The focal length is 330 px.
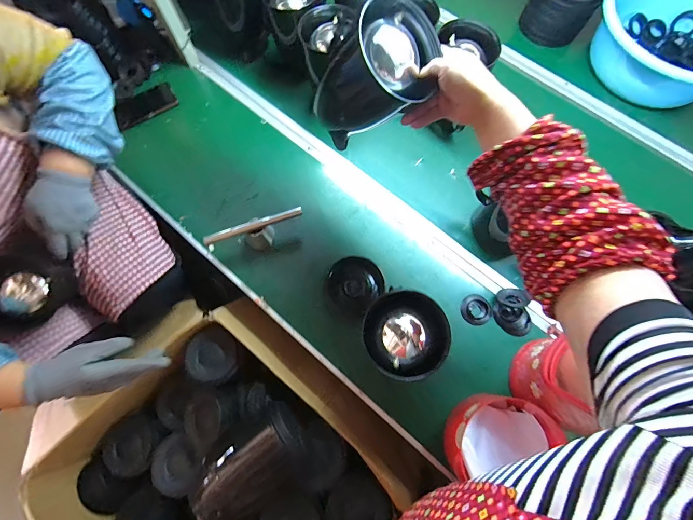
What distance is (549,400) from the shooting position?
53.0cm

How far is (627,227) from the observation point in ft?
1.00

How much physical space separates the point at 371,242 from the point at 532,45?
805 mm

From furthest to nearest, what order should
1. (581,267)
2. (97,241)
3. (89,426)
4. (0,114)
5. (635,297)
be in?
(89,426) → (97,241) → (0,114) → (581,267) → (635,297)

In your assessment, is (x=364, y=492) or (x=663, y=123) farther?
(x=663, y=123)

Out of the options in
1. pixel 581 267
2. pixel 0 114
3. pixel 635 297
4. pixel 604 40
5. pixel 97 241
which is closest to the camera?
pixel 635 297

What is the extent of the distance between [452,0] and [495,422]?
1.40 m

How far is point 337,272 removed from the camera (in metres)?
0.69

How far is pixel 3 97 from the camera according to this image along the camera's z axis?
1.690 feet

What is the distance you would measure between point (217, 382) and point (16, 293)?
37.7 centimetres

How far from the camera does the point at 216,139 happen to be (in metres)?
0.83

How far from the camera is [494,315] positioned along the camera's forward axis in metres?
0.69

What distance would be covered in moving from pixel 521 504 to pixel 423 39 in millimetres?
516

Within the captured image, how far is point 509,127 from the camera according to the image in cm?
39.2

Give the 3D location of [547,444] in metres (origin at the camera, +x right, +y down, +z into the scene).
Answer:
(0.353, 0.324, 0.583)

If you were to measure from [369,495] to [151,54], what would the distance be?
1153mm

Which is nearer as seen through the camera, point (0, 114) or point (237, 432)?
point (0, 114)

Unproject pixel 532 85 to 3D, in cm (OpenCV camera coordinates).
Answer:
(50.8, -47.4, 90.3)

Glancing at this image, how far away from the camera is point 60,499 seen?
0.64m

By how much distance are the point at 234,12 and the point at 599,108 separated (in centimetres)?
94.7

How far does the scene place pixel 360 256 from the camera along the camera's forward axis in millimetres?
697

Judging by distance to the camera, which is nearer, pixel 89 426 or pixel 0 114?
pixel 0 114

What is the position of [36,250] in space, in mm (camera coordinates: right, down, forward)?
(-538, -17, 575)
